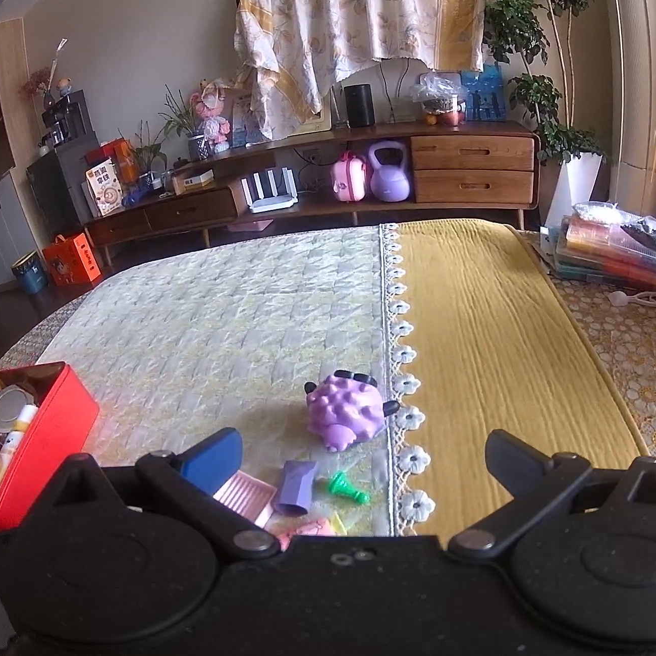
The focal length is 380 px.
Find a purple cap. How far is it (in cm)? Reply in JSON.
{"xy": [293, 499], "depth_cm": 21.1}
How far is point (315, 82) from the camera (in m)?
1.385
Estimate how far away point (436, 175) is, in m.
1.411
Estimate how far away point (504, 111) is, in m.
1.413
